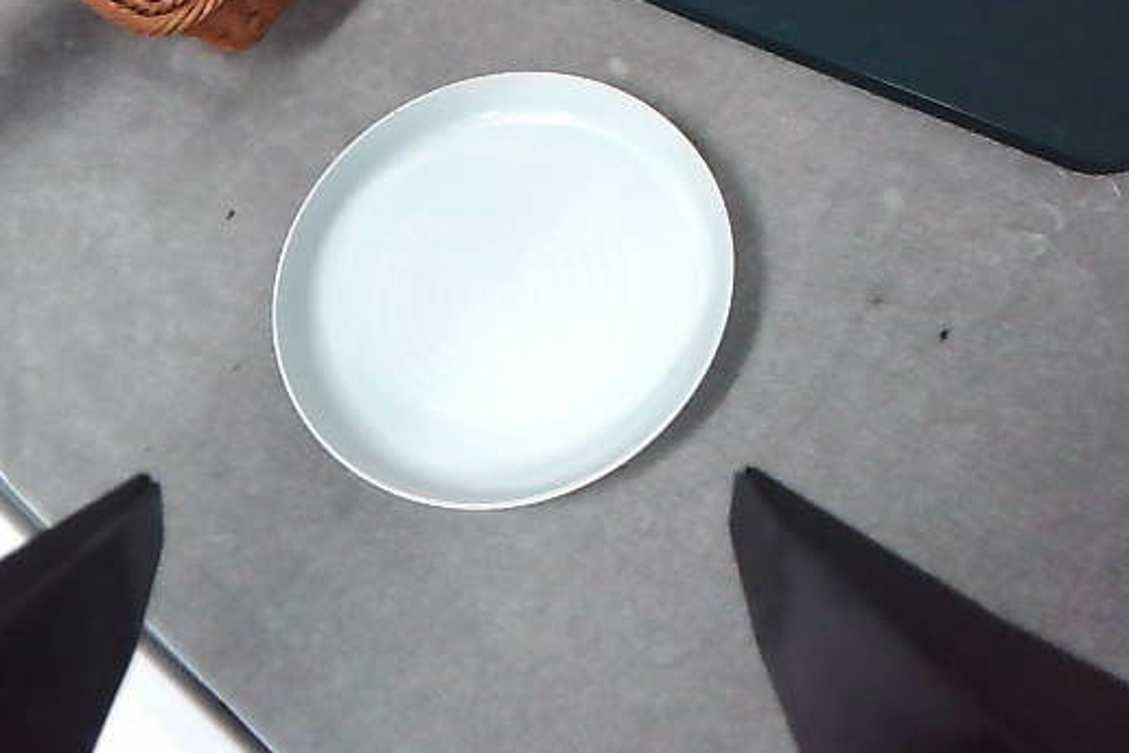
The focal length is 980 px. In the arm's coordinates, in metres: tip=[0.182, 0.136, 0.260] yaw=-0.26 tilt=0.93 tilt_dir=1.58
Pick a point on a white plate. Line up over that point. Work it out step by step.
White plate: at (508, 263)
Spot straight below the gripper: (690, 705)
Offset right in the image: about -0.052 m
Offset up in the image: about 0.164 m
Image right, in the arm's axes = (cos(yaw), sin(yaw)) = (cos(-0.26), sin(-0.26)) = (0.966, -0.257)
Image up, in the arm's axes = (-sin(yaw), cos(yaw)) = (0.257, 0.966)
Move = offset right * image right + offset up * image up = -0.052 * (0.966, -0.257) + 0.164 * (0.257, 0.966) = (-0.008, 0.172) m
Goal = tip + move = (0.182, 0.136) + (-0.008, 0.172) = (0.174, 0.308) m
Length of the move = sqrt((-0.008)^2 + 0.172^2) = 0.172 m
Already lined up (within 0.02 m)? 0.172 >= 0.02, so no
